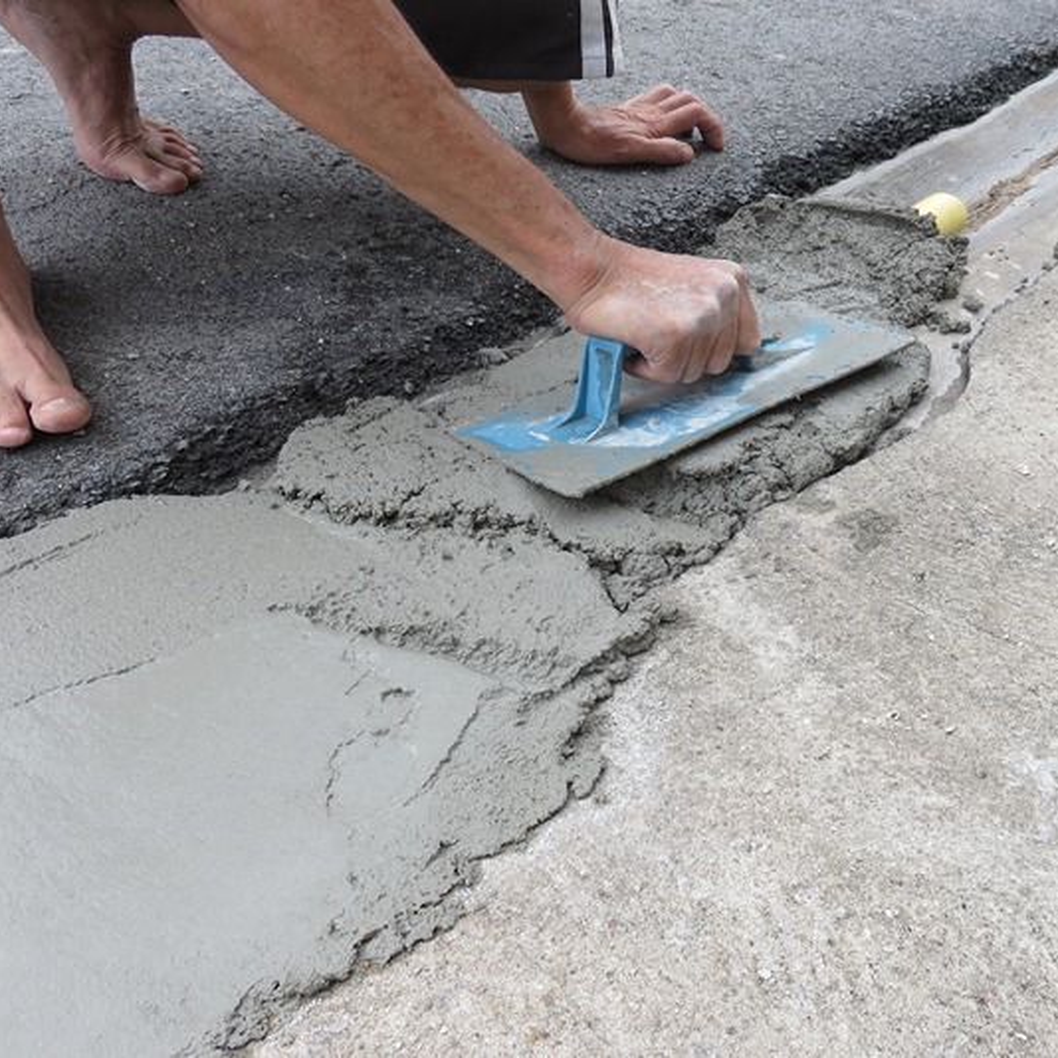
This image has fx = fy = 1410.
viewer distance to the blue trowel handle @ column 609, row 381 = 73.2 cm.
